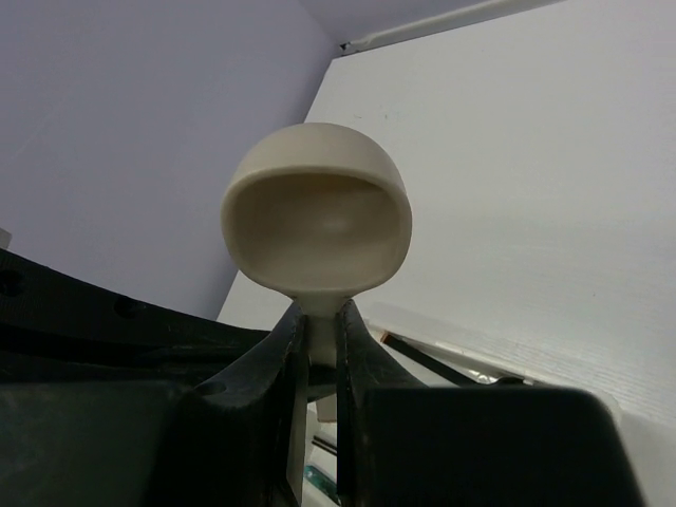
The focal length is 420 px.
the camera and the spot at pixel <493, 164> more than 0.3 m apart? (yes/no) yes
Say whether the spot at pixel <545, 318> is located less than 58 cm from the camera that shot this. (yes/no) yes
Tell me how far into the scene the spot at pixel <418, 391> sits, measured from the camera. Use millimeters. 34 mm
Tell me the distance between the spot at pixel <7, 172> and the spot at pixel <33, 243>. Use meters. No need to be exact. 0.08 m
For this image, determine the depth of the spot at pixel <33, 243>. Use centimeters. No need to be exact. 50 cm
